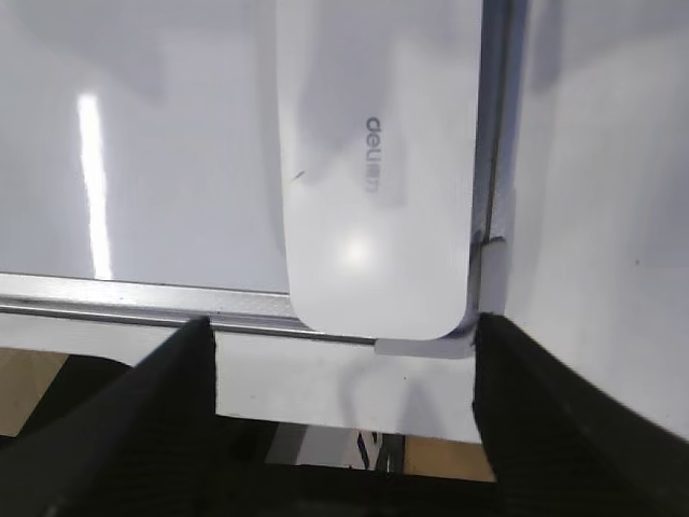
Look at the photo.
Check the wrist cam and decide if the hand goes up or down to aim at the white eraser seen at (377, 162).
up
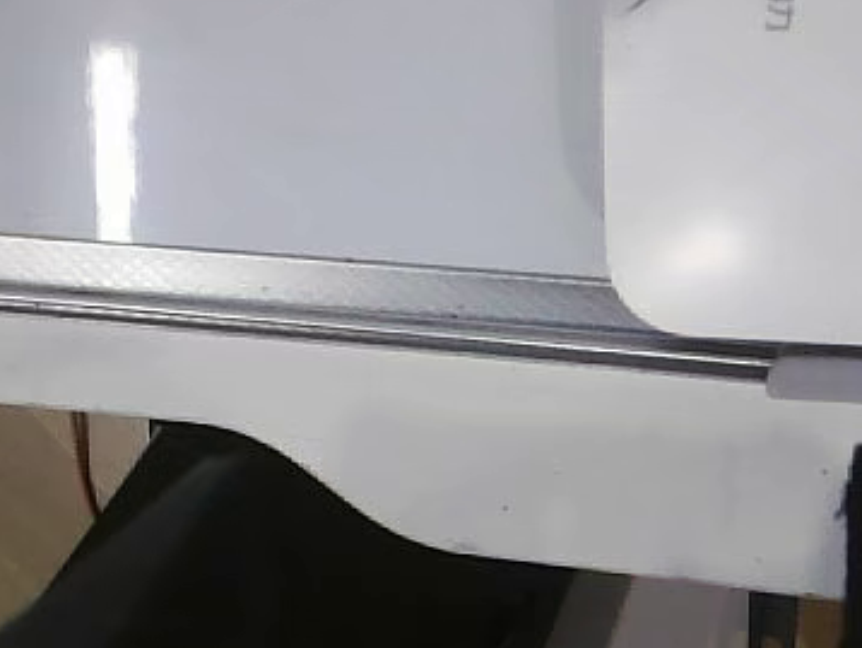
Check the wrist cam and decide if the hand goes up or down to aim at the eraser.
up
